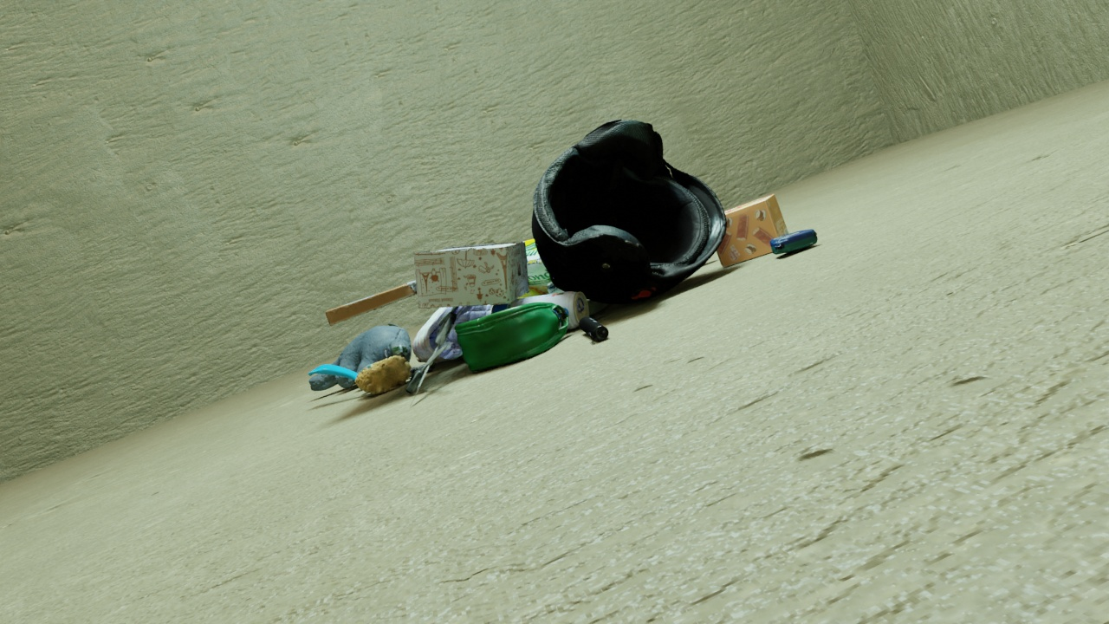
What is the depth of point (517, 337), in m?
1.022
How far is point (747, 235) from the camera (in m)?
1.171
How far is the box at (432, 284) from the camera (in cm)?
112.7
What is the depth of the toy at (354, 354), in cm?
144.4
